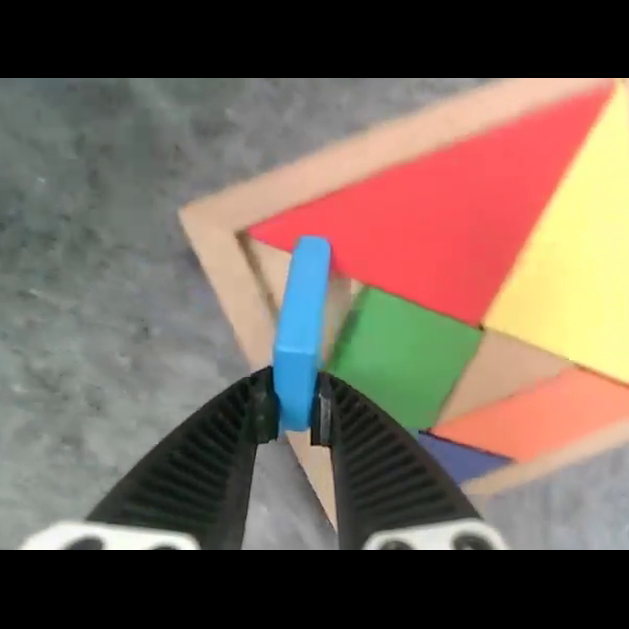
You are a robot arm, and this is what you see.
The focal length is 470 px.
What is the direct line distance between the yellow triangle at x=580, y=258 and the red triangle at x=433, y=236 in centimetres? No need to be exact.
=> 4
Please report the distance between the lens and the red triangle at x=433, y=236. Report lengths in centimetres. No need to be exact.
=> 12
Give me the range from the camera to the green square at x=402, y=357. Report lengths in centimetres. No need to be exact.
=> 13
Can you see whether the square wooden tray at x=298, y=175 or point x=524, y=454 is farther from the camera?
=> point x=524, y=454
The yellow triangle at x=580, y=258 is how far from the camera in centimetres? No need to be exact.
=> 13
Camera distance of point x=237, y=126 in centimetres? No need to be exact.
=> 12
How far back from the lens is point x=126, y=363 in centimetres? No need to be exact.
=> 14
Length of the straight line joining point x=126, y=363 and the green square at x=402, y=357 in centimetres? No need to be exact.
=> 8
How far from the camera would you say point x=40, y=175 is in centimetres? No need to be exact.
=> 12
